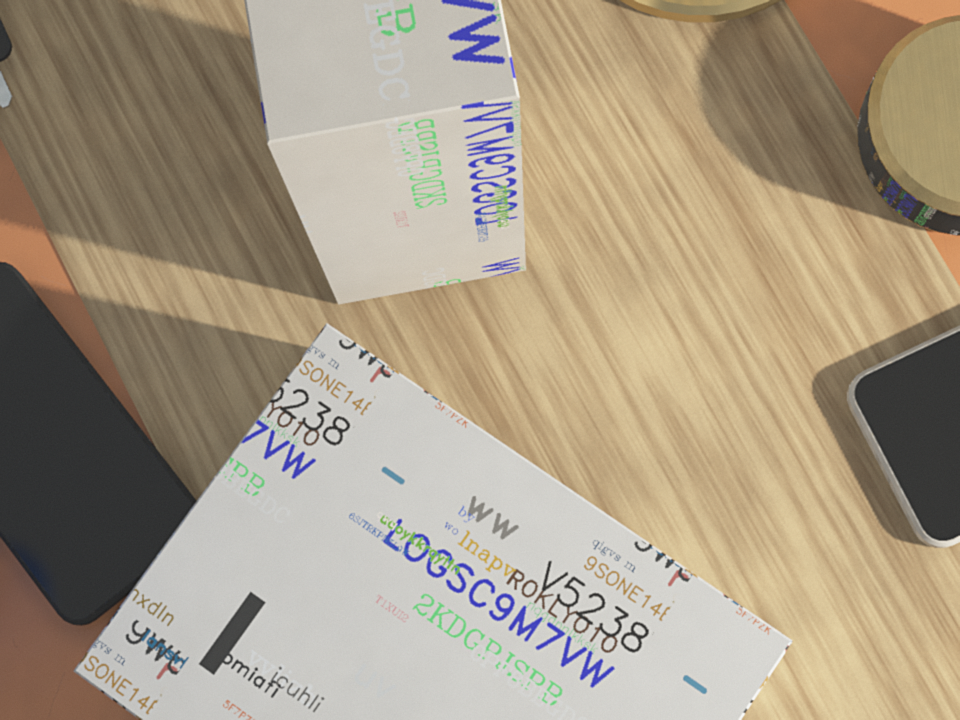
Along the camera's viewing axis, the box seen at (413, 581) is seventy centimetres out.
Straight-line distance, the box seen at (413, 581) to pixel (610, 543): seven centimetres.
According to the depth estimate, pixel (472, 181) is sixty-five centimetres from the camera.
